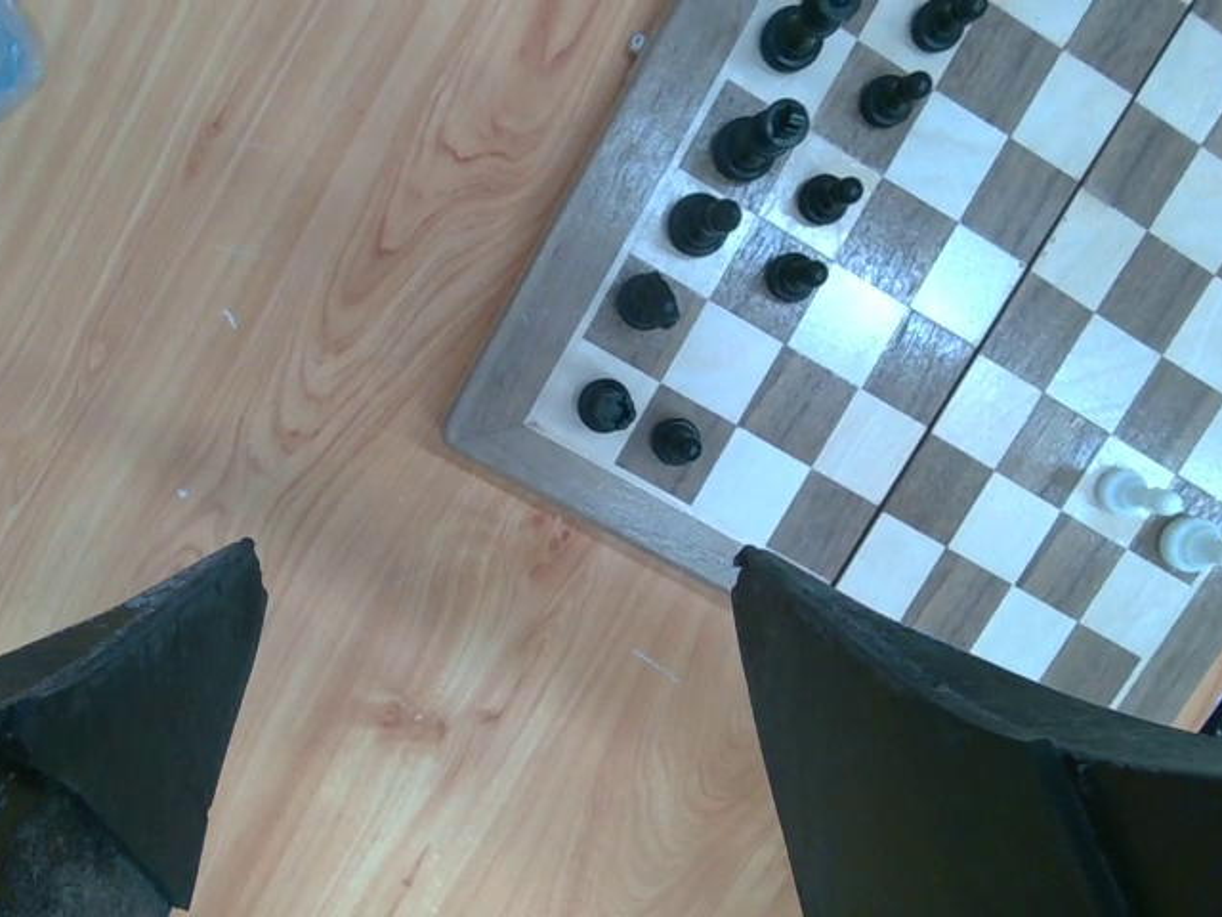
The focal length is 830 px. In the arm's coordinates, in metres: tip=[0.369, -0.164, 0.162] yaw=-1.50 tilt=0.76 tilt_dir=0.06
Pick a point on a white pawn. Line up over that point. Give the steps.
White pawn: at (1129, 497)
Where the gripper would land: (493, 472)
Error right in the picture ≈ 0.216 m
Error up in the picture ≈ -0.006 m
Picture right, in the arm's axes = (cos(yaw), sin(yaw)) = (cos(-1.50), sin(-1.50)) = (0.071, -0.997)
Picture up, in the arm's axes = (-sin(yaw), cos(yaw)) = (0.997, 0.071)
Move = error right × picture right + error up × picture up = 0.216 × (0.071, -0.997) + (-0.006) × (0.997, 0.071) = (0.009, -0.216) m
New position = tip + move = (0.369, -0.164) + (0.009, -0.216) = (0.378, -0.380) m
Length of the move = √(0.009² + (-0.216)²) = 0.216 m
Already lined up (within 0.02 m)? 0.216 ≥ 0.02, so no
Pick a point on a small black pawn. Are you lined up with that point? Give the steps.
Small black pawn: at (892, 94)
Where the gripper would land: (493, 472)
Error right in the picture ≈ 0.120 m
Error up in the picture ≈ 0.118 m
Picture right, in the arm's axes = (cos(yaw), sin(yaw)) = (cos(-1.50), sin(-1.50)) = (0.071, -0.997)
Picture up, in the arm's axes = (-sin(yaw), cos(yaw)) = (0.997, 0.071)
Move = error right × picture right + error up × picture up = 0.120 × (0.071, -0.997) + 0.118 × (0.997, 0.071) = (0.126, -0.111) m
New position = tip + move = (0.369, -0.164) + (0.126, -0.111) = (0.495, -0.275) m
Length of the move = √(0.126² + (-0.111)²) = 0.168 m
Lined up (within 0.02 m)? 0.168 ≥ 0.02, so no
